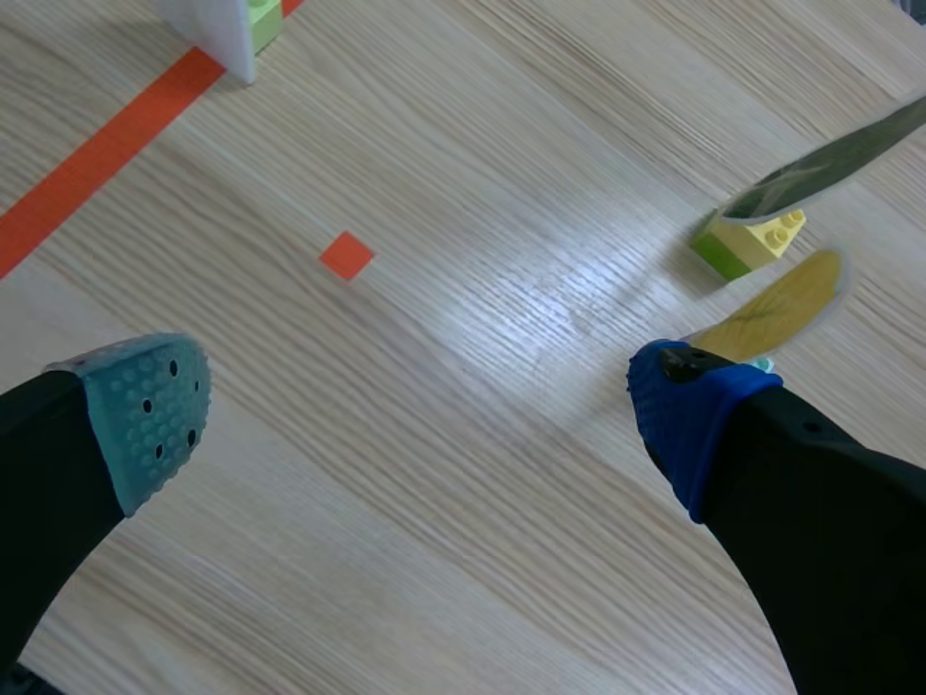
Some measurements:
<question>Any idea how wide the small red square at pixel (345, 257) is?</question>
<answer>2.1 centimeters</answer>
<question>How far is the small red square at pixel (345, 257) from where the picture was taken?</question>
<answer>28.5 centimeters</answer>
